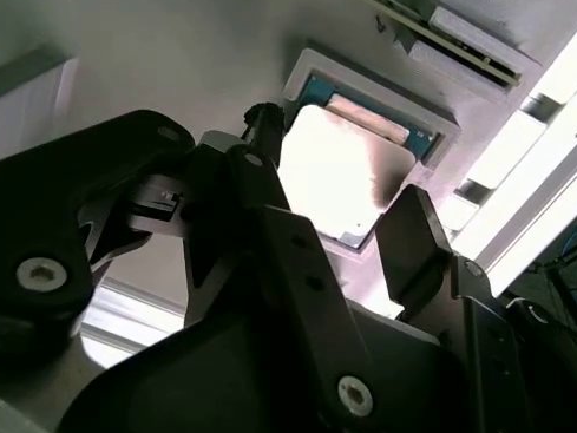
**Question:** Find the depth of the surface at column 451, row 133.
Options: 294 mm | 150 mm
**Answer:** 150 mm

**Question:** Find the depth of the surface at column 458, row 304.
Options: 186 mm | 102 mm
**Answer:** 102 mm

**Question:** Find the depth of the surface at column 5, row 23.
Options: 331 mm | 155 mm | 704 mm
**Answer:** 155 mm

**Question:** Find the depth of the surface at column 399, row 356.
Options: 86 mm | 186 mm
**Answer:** 86 mm

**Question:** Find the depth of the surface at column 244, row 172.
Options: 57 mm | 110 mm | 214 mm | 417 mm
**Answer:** 110 mm

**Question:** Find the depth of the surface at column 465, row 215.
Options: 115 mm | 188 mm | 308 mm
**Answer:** 188 mm

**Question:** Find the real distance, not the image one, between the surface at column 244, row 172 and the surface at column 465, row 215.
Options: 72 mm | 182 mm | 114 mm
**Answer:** 114 mm

